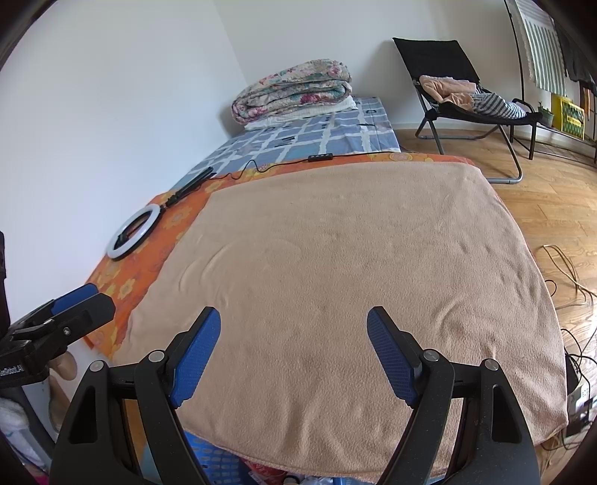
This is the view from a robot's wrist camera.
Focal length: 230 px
pixel column 253, row 288 vs the quilt at pixel column 290, row 88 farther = quilt at pixel column 290, row 88
line length the quilt at pixel column 290, row 88 to pixel column 253, row 288 (m) = 1.214
d(pixel column 117, row 348, pixel column 160, row 341) (m) = 0.139
pixel column 351, row 180 depth (m) = 0.443
sensor-to-pixel column 477, row 157 distance (m) = 0.954
